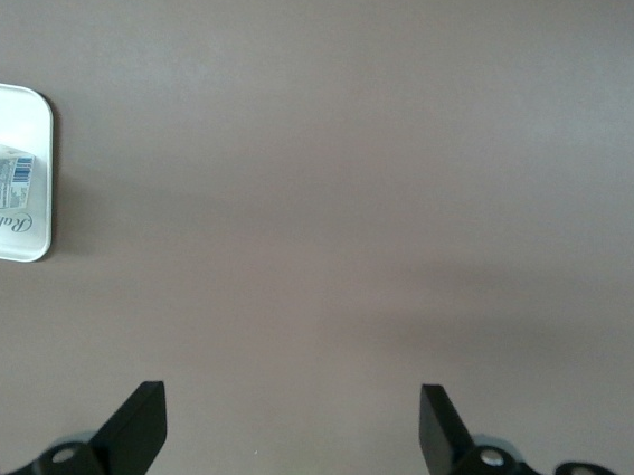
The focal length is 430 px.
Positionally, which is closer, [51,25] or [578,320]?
[51,25]

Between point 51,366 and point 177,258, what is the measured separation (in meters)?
0.247

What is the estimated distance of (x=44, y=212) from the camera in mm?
559

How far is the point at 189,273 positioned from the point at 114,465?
480 mm

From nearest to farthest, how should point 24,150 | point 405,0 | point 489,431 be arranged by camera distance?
point 405,0 < point 24,150 < point 489,431

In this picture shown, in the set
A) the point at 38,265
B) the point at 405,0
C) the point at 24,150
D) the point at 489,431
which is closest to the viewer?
the point at 405,0

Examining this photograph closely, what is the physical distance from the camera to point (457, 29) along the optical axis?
0.509 metres

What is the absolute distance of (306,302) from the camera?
58.7 cm

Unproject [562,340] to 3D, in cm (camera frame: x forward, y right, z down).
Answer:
(59.1, 34.2, 14.3)

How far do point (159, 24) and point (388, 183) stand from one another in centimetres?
33.7

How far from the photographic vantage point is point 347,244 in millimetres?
568

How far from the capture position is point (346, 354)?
0.602m

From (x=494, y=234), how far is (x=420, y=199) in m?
0.109

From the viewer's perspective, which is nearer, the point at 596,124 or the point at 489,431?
the point at 596,124

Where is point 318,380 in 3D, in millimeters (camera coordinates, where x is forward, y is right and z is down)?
(612, 2, 203)

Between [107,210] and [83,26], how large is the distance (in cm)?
22.3

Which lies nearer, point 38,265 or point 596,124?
point 596,124

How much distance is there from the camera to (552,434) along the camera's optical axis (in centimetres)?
62.3

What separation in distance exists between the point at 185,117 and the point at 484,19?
380 millimetres

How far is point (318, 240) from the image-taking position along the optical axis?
1.863 feet

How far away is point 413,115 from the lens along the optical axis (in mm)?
531

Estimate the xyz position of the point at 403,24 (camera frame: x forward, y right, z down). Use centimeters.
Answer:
(50.9, 10.2, -25.4)

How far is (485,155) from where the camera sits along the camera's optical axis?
54.0 cm
